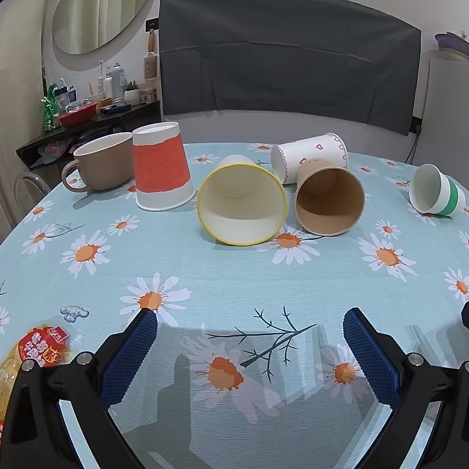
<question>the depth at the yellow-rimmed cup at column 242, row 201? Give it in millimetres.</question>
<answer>About 202 millimetres</answer>
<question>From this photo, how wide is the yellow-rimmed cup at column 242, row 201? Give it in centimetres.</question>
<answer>About 7.8 centimetres</answer>
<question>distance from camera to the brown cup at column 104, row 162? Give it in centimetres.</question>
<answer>About 25.3 centimetres</answer>
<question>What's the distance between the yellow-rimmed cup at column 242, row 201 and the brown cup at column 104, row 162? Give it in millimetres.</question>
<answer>About 208 millimetres</answer>
